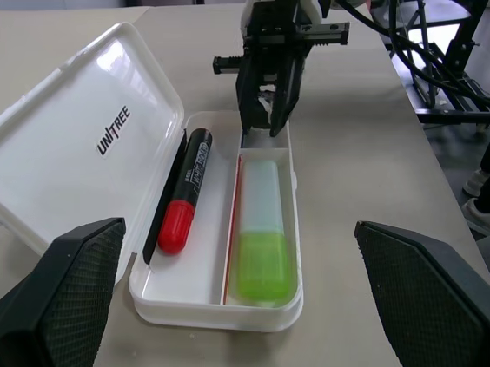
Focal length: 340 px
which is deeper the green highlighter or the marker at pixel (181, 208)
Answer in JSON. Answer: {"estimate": "marker"}
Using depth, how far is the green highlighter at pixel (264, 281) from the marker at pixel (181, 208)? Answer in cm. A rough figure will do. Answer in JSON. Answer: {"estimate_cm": 7}
